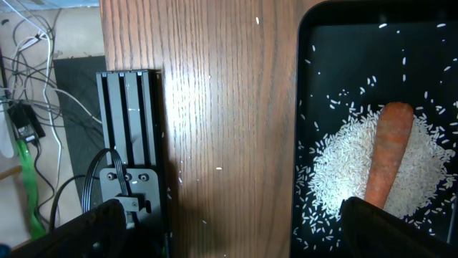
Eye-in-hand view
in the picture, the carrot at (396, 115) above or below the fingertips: Above
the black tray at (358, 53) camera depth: 226 mm
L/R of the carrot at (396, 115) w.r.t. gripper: Right
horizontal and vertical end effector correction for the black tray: 126 mm right and 40 mm up
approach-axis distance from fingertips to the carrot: 124 mm
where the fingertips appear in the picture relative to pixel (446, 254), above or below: Above
